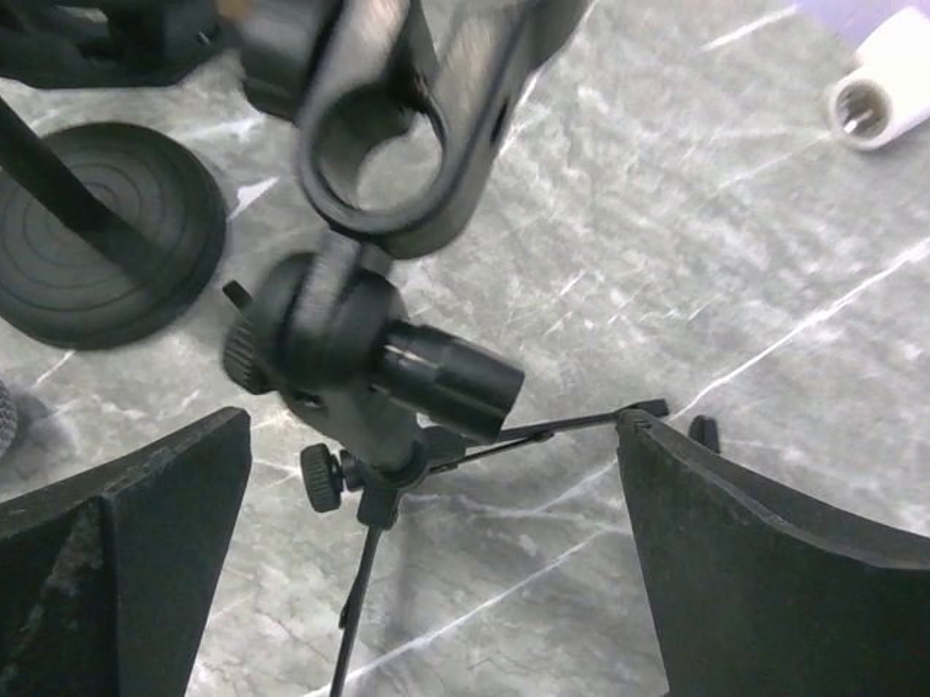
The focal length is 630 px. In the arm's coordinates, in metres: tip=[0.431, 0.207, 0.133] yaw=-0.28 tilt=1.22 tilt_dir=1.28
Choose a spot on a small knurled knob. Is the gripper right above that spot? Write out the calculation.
Small knurled knob: pixel (321, 468)
Going straight down, the gripper lands at: (430, 424)
Offset right in the image: about -0.035 m
Offset up in the image: about -0.003 m
Image right, in the arm's axes = (cos(yaw), sin(yaw)) = (cos(-0.28), sin(-0.28)) = (0.961, -0.276)
Image up, in the arm's axes = (-sin(yaw), cos(yaw)) = (0.276, 0.961)
Move = offset right * image right + offset up * image up = -0.035 * (0.961, -0.276) + (-0.003) * (0.276, 0.961) = (-0.034, 0.007) m
Target = tip + move = (0.431, 0.207) + (-0.034, 0.007) = (0.397, 0.214) m
Distance to move = sqrt((-0.034)^2 + 0.007^2) = 0.035 m
Lined up (within 0.02 m)? 0.035 >= 0.02, so no
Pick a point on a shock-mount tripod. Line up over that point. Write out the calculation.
Shock-mount tripod: pixel (326, 344)
Going straight down, the gripper lands at: (430, 424)
Offset right in the image: about -0.011 m
Offset up in the image: about -0.007 m, ignoring height (the point only appears above the landing spot because of the viewpoint)
Image right, in the arm's axes = (cos(yaw), sin(yaw)) = (cos(-0.28), sin(-0.28)) = (0.961, -0.276)
Image up, in the arm's axes = (-sin(yaw), cos(yaw)) = (0.276, 0.961)
Move = offset right * image right + offset up * image up = -0.011 * (0.961, -0.276) + (-0.007) * (0.276, 0.961) = (-0.013, -0.004) m
Target = tip + move = (0.431, 0.207) + (-0.013, -0.004) = (0.418, 0.203) m
Distance to move = sqrt((-0.013)^2 + (-0.004)^2) = 0.014 m
Lined up to begin with (within 0.02 m)? 0.014 < 0.02, so yes
